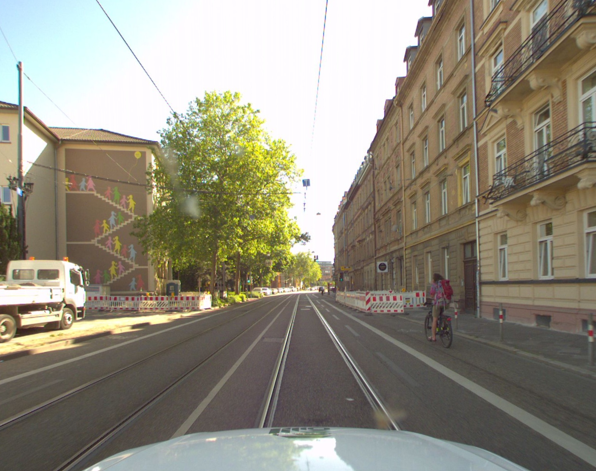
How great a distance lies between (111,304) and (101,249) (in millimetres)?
8816

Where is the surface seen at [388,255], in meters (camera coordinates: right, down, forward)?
(7.83, 1.83, 32.61)

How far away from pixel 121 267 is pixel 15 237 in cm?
1495

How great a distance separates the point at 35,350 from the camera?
30.6 feet

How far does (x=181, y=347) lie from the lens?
9.38m

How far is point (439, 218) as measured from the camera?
20687 millimetres

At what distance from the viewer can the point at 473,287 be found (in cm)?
1709

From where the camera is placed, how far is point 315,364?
7.04m

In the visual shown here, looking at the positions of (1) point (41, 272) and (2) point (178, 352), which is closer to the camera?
(2) point (178, 352)

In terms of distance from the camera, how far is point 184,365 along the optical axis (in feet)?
23.1

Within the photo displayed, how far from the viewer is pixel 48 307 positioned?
12.8m

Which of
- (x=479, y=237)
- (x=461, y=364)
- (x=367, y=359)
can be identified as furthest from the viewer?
(x=479, y=237)

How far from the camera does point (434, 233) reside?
21070mm

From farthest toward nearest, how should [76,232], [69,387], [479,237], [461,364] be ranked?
[76,232], [479,237], [461,364], [69,387]

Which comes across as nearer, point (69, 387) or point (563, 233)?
point (69, 387)

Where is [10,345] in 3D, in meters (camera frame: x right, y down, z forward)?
(-8.21, 3.11, 10.24)

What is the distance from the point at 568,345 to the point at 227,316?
1500 centimetres

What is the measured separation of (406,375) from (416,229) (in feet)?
64.7

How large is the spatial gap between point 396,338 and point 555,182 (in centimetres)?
596

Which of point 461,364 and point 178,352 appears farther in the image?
point 178,352

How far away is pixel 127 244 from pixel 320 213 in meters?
18.1

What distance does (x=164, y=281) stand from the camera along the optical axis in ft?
121

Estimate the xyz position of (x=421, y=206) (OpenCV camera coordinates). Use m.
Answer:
(7.76, -1.67, 23.96)
